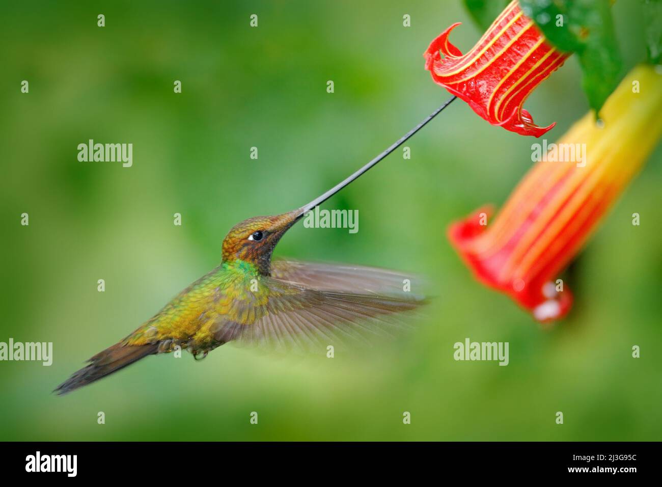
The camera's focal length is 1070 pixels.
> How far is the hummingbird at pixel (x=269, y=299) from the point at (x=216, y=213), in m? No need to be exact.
About 0.21 m.
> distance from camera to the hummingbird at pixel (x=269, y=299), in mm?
About 475 mm.
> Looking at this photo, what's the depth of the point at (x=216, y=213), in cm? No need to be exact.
About 67 cm.
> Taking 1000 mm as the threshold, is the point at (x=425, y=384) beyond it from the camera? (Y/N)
N.
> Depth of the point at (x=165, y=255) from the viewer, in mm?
About 684 mm.
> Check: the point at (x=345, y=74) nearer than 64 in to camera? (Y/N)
Y.
